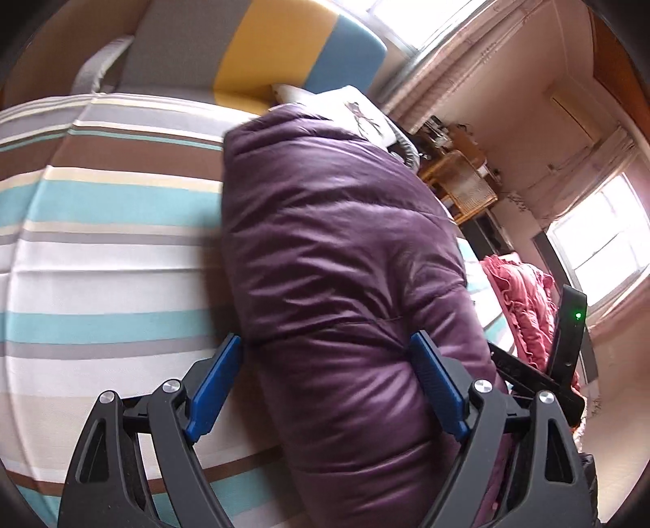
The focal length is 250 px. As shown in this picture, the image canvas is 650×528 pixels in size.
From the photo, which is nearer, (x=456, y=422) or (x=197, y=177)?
(x=456, y=422)

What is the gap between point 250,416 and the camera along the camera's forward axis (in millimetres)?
117

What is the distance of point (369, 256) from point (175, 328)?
0.110m

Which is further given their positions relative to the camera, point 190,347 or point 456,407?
point 190,347

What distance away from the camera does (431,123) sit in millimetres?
1533

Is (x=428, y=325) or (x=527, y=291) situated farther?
(x=527, y=291)

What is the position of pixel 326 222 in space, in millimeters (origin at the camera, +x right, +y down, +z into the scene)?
(1, -24, 119)

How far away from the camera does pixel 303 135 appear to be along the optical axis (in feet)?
0.460

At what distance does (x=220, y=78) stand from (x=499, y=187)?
8.769 feet

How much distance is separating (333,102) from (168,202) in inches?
28.30

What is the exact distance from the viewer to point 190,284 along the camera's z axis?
0.135 metres

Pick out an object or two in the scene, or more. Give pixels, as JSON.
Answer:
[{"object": "striped bed cover", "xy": [106, 252]}]

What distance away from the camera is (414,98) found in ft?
4.000

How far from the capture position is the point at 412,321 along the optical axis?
117 mm

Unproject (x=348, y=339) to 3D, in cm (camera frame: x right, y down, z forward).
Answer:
(1.0, 2.8, 10.1)

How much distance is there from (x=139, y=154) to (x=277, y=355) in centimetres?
20.0

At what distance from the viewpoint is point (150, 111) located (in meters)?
0.182

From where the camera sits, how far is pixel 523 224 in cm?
192.5
